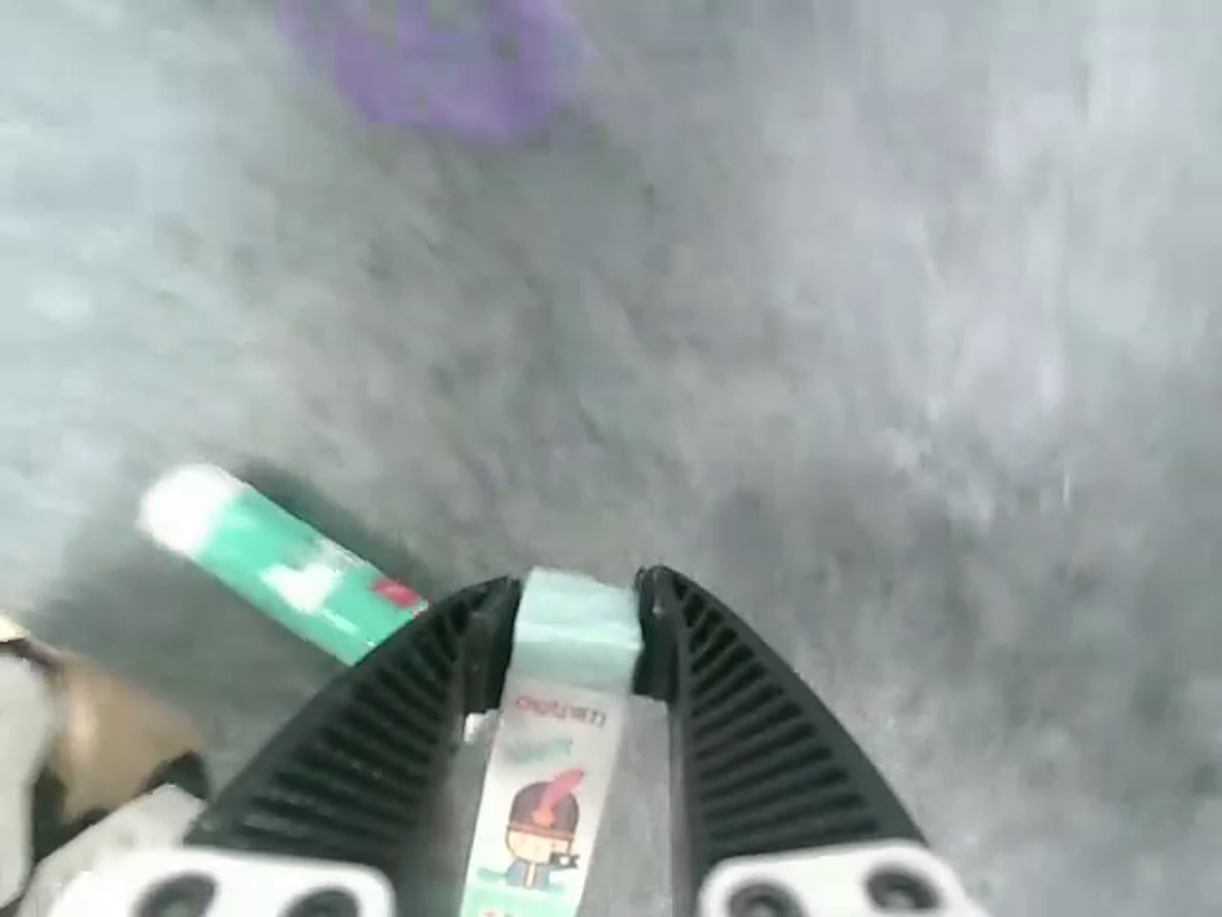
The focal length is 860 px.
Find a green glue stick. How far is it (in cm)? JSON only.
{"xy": [201, 514], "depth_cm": 17.9}
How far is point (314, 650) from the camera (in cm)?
19.3
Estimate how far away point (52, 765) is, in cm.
20.3
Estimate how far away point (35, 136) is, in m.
0.20
